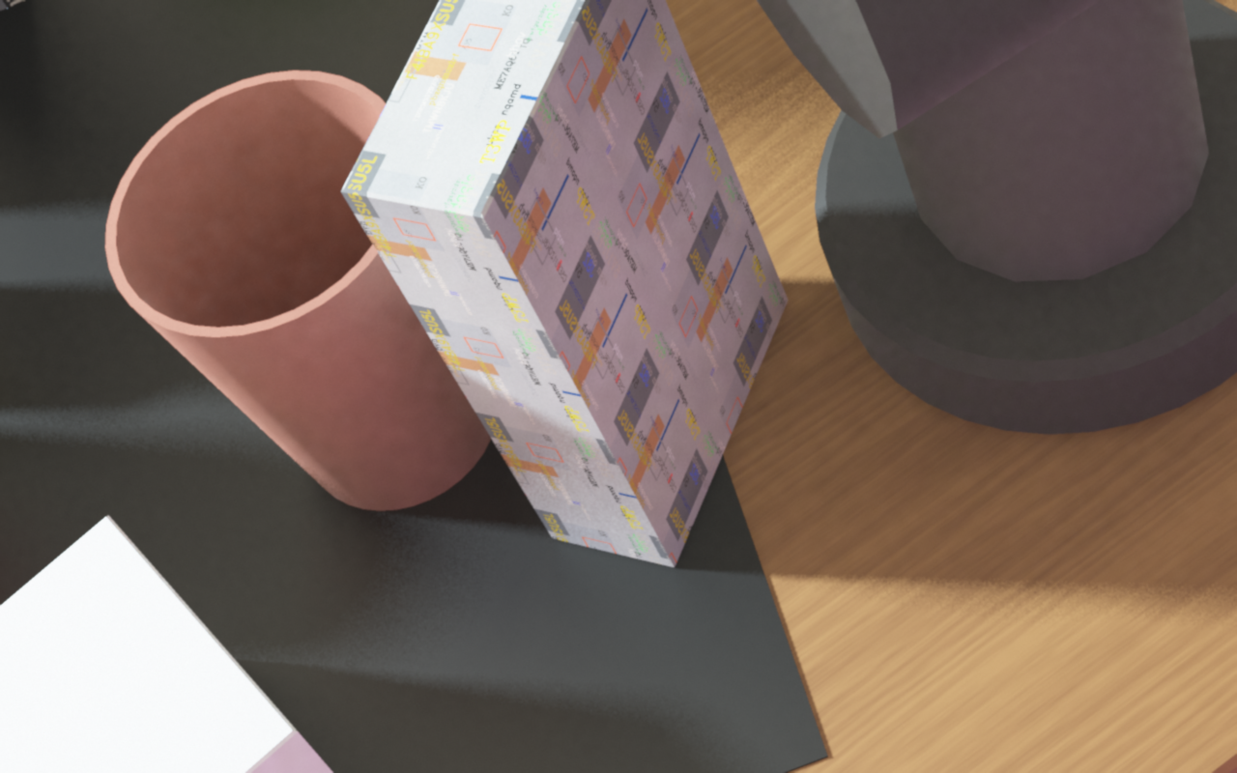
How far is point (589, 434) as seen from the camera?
2.324 ft

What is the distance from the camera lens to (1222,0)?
0.817 meters

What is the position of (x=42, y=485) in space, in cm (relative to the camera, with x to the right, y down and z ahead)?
(-17.6, 3.0, 84.3)

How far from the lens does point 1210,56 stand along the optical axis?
0.764m

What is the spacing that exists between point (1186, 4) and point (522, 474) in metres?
0.229

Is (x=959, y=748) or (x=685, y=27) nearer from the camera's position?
(x=959, y=748)

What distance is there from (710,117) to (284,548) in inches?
7.32

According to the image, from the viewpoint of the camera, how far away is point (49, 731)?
689mm

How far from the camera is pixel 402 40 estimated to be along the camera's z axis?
0.901 metres

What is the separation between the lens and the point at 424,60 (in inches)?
25.93

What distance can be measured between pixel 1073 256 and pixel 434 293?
0.174 meters

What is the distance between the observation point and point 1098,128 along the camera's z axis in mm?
689

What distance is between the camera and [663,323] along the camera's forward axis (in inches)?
28.61

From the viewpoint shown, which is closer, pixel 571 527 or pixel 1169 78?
pixel 1169 78

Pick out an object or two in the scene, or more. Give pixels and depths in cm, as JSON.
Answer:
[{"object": "cup", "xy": [272, 247], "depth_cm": 79.0}]

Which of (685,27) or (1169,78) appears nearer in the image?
(1169,78)

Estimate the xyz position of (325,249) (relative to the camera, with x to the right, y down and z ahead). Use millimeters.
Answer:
(-85, -40, 798)

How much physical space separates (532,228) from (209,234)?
0.154 metres
